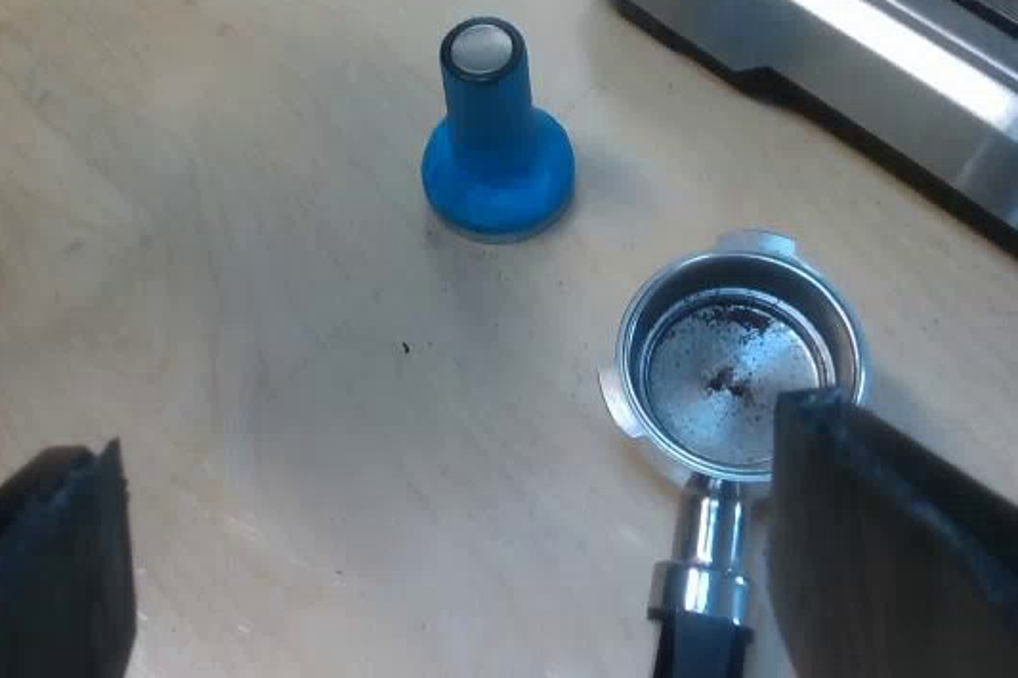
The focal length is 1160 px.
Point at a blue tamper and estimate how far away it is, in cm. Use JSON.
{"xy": [495, 153], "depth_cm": 35.9}
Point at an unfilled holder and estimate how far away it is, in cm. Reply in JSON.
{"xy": [742, 373], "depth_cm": 30.2}
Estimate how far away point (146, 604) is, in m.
0.336
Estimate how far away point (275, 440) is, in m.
0.357
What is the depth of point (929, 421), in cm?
33.6
